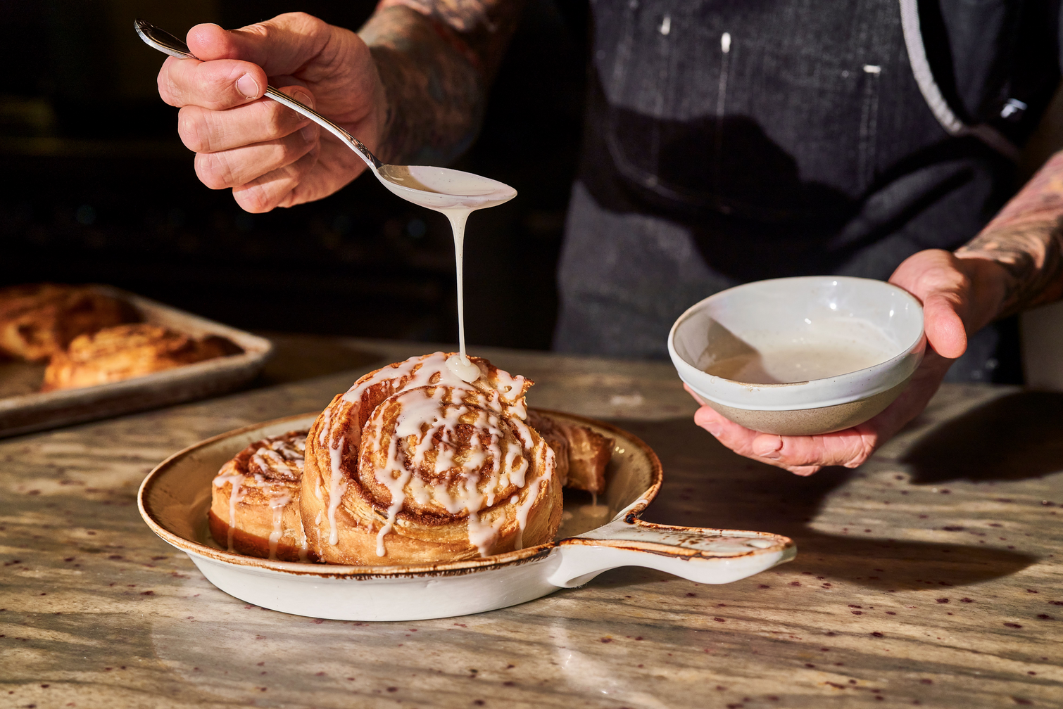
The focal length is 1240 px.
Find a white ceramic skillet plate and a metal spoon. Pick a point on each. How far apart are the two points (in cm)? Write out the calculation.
White ceramic skillet plate: pixel (450, 582), depth ≈ 48.4 cm
Metal spoon: pixel (388, 175), depth ≈ 58.6 cm
Gap in the image plane ≈ 17.7 cm
Depth gap = 58.6 − 48.4 = 10.2 cm
Straight-line distance = √(gap in the image plane² + depth gap²) = √(17.7² + 10.2²) = 20.4 cm
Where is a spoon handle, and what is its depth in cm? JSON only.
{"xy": [273, 93], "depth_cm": 56.4}
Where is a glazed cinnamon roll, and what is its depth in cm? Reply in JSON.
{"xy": [427, 469], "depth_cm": 51.2}
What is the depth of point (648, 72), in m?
0.842
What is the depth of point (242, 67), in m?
0.547
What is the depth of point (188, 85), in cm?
55.7
